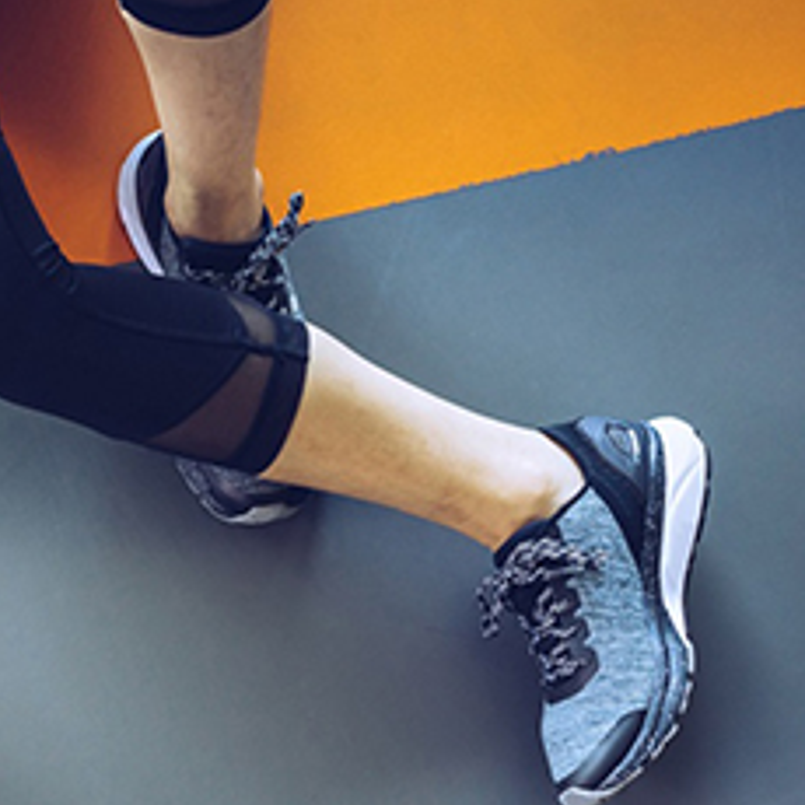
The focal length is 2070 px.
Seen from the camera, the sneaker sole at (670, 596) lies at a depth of 1.47 metres.
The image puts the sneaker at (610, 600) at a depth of 1.45 metres.
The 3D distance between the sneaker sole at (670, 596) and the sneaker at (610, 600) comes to 0.05 metres.
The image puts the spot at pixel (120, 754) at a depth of 1.48 metres.
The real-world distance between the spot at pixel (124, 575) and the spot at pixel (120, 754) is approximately 0.14 metres.
